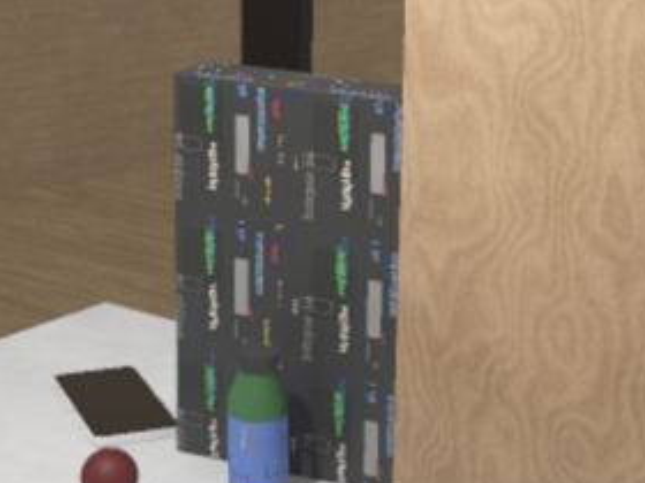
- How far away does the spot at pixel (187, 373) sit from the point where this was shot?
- 1.44 m
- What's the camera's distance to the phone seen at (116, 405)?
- 1.53 m
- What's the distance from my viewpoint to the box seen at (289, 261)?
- 1.37 m
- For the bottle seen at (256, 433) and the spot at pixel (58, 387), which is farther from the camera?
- the spot at pixel (58, 387)
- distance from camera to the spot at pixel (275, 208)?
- 1.36 m
